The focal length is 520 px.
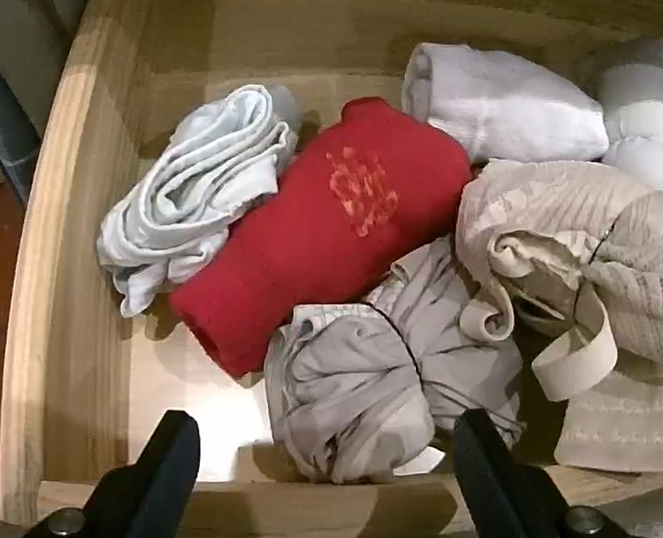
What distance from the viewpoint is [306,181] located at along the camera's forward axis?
18.0cm

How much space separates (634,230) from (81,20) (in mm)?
244

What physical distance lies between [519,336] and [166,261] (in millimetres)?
129

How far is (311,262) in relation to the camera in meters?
0.176

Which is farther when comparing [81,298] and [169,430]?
[81,298]

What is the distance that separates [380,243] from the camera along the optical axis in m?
0.187

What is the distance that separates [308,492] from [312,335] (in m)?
0.056

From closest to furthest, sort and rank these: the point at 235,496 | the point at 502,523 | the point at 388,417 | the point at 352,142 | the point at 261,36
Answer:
the point at 502,523 → the point at 235,496 → the point at 388,417 → the point at 352,142 → the point at 261,36

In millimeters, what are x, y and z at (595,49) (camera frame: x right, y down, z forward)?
(181, -151, 300)

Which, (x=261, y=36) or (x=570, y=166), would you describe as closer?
(x=570, y=166)

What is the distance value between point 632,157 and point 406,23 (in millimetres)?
161

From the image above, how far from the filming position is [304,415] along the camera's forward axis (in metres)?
0.162

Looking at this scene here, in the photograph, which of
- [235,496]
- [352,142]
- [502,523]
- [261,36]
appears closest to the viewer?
[502,523]

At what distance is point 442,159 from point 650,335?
10.5cm

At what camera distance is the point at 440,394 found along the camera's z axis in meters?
0.169

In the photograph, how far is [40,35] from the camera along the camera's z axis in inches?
7.10

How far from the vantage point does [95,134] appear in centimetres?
18.3

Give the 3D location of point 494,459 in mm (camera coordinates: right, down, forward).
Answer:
(32, 37, 92)

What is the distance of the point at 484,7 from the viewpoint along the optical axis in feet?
1.001

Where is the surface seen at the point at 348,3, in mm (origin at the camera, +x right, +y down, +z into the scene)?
(11, -167, 295)

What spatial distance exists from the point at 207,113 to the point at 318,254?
7.0 centimetres

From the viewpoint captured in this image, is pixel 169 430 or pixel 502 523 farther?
pixel 169 430

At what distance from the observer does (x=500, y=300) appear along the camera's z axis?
0.172 metres
